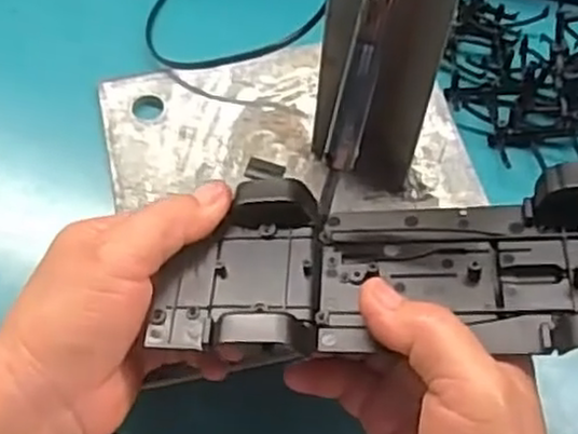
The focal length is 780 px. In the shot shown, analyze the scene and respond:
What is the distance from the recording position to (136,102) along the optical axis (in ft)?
1.489

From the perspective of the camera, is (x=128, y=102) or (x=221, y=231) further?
(x=128, y=102)

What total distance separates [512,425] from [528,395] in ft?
0.058

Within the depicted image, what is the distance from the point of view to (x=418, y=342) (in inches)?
10.79

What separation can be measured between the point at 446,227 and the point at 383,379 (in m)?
0.070

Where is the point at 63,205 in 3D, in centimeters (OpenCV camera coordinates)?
(-12.2, -0.6, 41.7)

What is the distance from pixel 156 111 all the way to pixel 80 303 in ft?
0.621

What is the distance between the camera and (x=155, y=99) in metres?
0.455

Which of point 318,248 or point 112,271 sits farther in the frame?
point 318,248

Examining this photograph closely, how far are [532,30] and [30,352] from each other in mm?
354

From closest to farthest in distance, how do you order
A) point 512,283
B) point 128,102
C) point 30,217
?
point 512,283 → point 30,217 → point 128,102

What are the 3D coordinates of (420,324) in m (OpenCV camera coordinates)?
(0.047, 0.038, 0.277)

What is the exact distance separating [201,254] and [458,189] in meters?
0.165

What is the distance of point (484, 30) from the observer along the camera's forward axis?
1.584 feet

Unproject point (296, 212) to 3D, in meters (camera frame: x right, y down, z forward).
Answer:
(0.003, -0.002, 0.325)

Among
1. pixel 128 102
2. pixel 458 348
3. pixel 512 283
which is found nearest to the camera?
pixel 458 348

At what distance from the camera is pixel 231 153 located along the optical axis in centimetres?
43.3

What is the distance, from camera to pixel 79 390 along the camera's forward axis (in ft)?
0.945

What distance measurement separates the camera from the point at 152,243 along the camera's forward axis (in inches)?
11.99

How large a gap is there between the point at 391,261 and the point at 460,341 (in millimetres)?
55

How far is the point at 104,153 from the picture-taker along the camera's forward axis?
0.437 m

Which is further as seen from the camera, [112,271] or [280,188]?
[280,188]

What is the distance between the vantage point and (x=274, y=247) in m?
0.321
